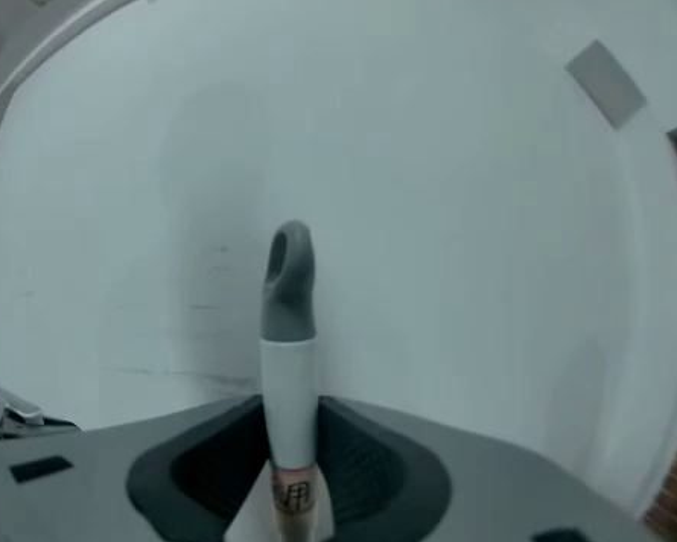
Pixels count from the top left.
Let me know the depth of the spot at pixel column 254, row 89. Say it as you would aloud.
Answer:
thirty-three centimetres
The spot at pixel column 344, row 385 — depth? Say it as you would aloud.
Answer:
thirty-two centimetres
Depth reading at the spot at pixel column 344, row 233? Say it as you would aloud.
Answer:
thirty-three centimetres
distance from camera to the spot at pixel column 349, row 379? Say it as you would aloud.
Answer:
thirty-two centimetres
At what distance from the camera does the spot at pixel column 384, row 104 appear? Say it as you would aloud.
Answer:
thirty-five centimetres
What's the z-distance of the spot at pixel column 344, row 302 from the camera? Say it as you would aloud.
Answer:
thirty-two centimetres
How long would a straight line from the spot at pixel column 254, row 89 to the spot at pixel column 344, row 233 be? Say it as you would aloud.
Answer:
thirty-one centimetres
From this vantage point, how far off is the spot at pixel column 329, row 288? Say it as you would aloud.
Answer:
thirty-two centimetres
